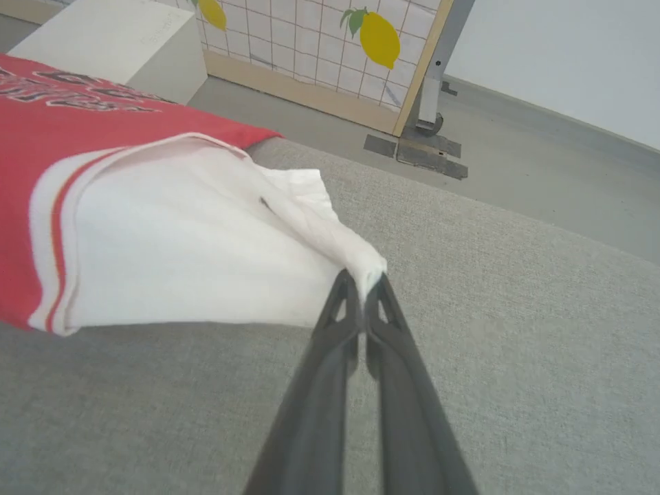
what is distance between the surface at (564, 117) and the surface at (146, 40)
(Unit: mm)

Close to 978 mm.

Which is the closer of the two, the surface at (119, 366) or the surface at (571, 119)?

The surface at (119, 366) is in front.

At what distance from the camera does the surface at (146, 40) appear? (Unit: mm)

Roughly 662 mm.

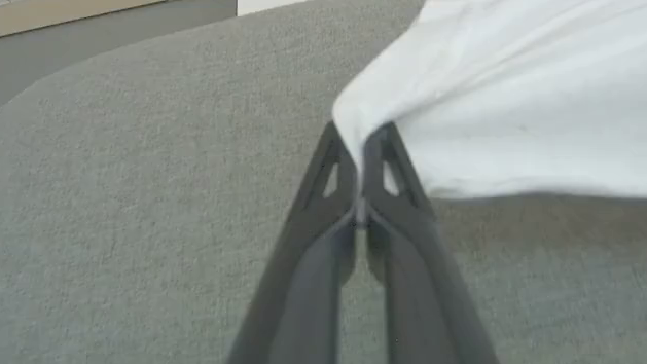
what is distance between the surface at (23, 237) and the surface at (14, 336)
(Unit: mm)

Close to 46 mm.

Which is the closer of the two, the surface at (69, 321) or the surface at (495, 74)?

The surface at (495, 74) is in front.

At what distance from the camera does the surface at (23, 237) appear? (Unit: mm)

Roughly 240 mm.

